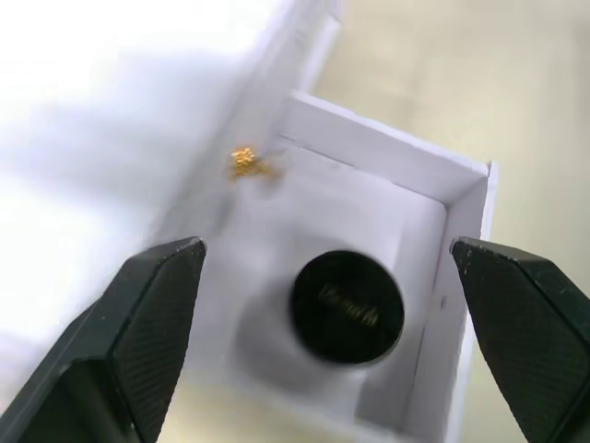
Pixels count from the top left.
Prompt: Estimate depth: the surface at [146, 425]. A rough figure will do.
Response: 6 cm

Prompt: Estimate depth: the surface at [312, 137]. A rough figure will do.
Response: 21 cm

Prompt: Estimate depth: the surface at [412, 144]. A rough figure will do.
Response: 18 cm

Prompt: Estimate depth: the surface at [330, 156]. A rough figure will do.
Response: 22 cm

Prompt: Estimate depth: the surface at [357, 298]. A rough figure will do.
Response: 15 cm

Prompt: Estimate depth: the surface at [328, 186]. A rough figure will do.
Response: 21 cm

